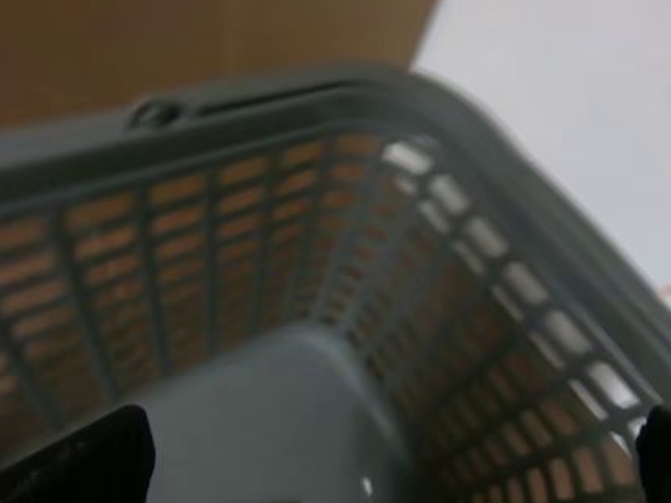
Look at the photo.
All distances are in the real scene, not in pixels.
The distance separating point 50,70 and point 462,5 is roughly 37 centimetres.
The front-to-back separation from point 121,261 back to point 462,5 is 22 centimetres.
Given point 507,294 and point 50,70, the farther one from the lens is point 50,70.
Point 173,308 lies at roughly 33 centimetres from the camera.
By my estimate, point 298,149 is 29 centimetres from the camera.
